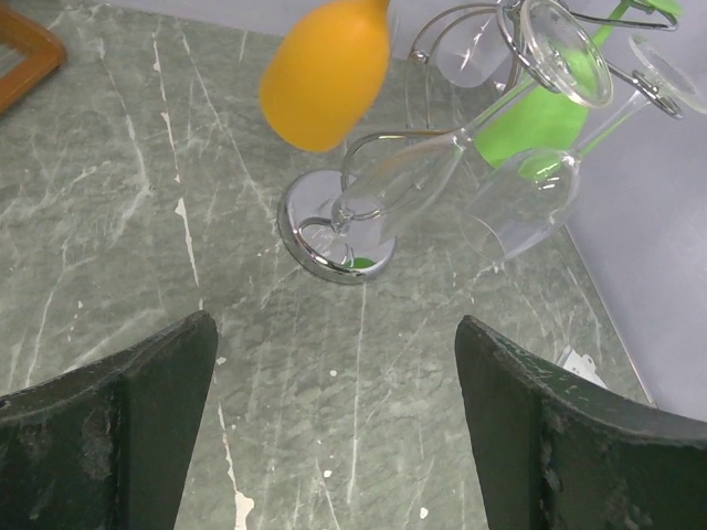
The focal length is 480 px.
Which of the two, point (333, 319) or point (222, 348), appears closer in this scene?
point (222, 348)

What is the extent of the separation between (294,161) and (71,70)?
0.830 feet

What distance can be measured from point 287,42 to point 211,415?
0.305m

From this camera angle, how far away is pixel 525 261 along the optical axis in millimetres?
693

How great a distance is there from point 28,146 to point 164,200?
0.128 meters

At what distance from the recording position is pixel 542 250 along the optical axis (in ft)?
2.374

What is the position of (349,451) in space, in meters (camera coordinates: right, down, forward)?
(-0.003, 0.176, 0.450)

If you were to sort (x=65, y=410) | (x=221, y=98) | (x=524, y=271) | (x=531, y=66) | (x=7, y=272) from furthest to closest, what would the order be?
(x=524, y=271) → (x=221, y=98) → (x=7, y=272) → (x=531, y=66) → (x=65, y=410)

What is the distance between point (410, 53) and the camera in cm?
77.6

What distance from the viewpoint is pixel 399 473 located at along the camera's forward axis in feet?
1.516

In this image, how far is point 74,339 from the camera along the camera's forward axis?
0.389 metres

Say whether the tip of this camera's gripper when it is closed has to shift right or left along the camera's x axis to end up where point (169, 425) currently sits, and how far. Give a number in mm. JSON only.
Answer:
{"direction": "left", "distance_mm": 38}

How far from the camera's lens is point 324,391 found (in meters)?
0.466

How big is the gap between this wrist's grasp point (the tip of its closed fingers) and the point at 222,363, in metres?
0.315

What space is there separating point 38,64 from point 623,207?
79.8cm

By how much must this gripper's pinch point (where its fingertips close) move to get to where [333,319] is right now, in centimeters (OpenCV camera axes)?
(-1.6, 4.0, 35.7)

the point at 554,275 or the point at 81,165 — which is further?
the point at 554,275

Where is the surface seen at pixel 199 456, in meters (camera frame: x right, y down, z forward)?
(-0.127, 0.159, 0.392)

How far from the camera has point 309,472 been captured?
1.395 ft

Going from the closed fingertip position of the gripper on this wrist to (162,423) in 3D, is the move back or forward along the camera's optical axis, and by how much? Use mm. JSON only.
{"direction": "back", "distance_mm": 41}

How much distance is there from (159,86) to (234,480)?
427 millimetres

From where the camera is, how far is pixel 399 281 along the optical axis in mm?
571

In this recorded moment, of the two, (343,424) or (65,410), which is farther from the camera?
(343,424)

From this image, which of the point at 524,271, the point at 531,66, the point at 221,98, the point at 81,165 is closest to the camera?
the point at 531,66

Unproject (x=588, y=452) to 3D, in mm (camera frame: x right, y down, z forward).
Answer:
(33, 26, 66)

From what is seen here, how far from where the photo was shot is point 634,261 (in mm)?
742

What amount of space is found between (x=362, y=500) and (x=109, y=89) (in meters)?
0.492
